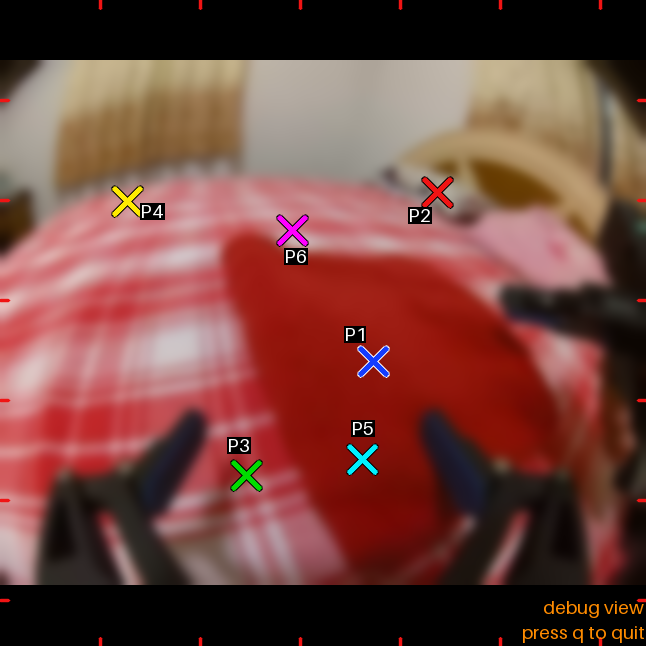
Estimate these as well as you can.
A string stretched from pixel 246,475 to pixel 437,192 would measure 37 in.
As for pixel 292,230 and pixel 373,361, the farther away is pixel 292,230.
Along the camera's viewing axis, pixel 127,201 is 20 in out.
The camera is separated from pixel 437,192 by 30 in.
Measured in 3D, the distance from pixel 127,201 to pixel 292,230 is 22 in.
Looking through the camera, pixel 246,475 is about 4 in away.
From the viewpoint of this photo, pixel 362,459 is 4 in away.
